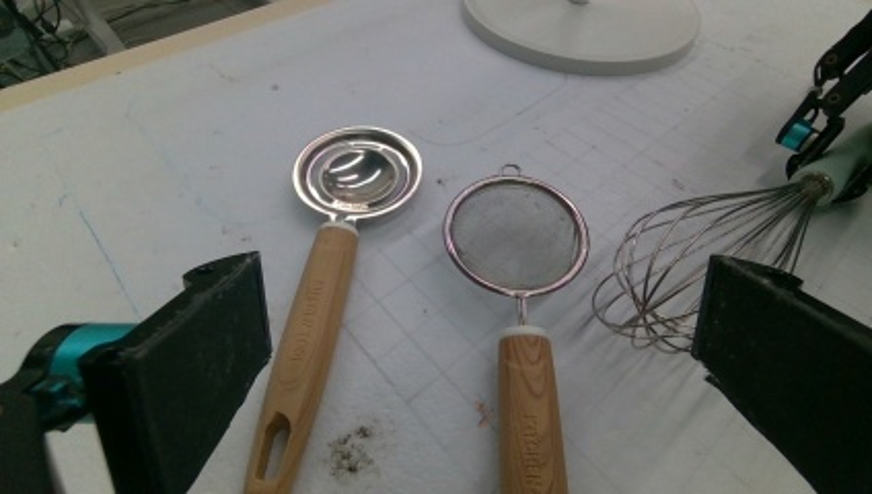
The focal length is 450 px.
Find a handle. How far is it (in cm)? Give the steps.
Location: (531, 437)
Edge pixels: (501, 411), (559, 410)
Apparent size = sqrt((559 - 501)^2 + (411 - 410)^2) = 58 px
Real size ≈ 2.1 cm
Depth = focal length * real size / apparent size = 450 * 2.1 / 58 = 16.3 cm
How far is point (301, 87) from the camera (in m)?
0.327
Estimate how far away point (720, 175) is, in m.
0.278
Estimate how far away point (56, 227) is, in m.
0.242
